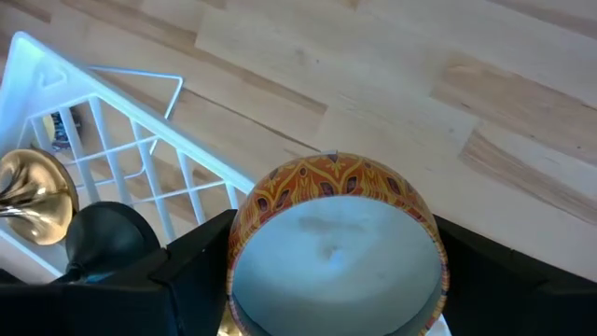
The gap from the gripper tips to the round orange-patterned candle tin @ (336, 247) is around 25 mm.
